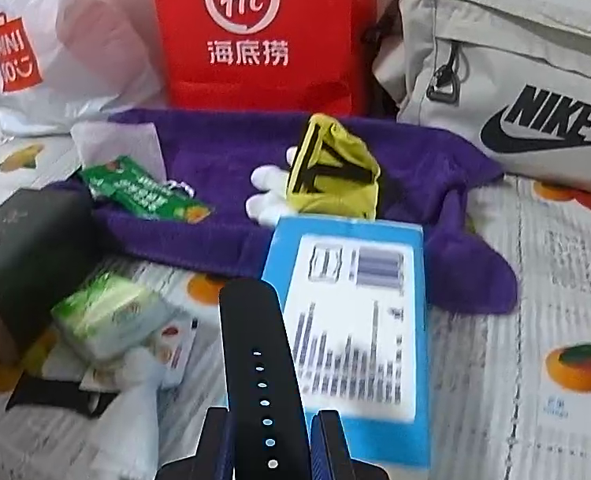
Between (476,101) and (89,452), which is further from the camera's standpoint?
(476,101)

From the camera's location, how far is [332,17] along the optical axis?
1.493 feet

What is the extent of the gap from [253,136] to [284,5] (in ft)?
0.471

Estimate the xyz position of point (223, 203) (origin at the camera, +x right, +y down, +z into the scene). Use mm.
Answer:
(-62, -32, 417)

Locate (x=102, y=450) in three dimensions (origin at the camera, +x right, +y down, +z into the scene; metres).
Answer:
(-0.100, 0.107, 0.220)

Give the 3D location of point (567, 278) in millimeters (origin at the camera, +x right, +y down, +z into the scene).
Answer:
(214, 25, 338)

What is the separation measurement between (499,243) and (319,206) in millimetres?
158

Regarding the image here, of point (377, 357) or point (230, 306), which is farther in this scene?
point (377, 357)

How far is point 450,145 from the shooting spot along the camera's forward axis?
17.14 inches

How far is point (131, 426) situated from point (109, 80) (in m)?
0.441

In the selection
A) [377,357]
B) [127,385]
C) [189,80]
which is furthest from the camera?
[189,80]

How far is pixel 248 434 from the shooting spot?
4.44 inches

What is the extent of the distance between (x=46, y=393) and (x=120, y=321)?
0.244ft

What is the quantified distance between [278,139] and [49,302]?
284mm

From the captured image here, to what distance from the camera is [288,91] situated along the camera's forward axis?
20.28 inches

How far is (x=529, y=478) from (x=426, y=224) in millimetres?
213

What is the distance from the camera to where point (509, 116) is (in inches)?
16.80

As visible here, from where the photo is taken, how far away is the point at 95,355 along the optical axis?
25.1cm

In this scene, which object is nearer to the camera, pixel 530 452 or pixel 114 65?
pixel 530 452

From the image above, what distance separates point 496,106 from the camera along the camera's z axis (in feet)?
1.407

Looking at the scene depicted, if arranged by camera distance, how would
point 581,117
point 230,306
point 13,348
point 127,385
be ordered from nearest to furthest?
point 230,306 → point 127,385 → point 13,348 → point 581,117

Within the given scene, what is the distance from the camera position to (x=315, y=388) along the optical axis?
0.198 m

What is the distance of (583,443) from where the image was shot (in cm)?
22.4
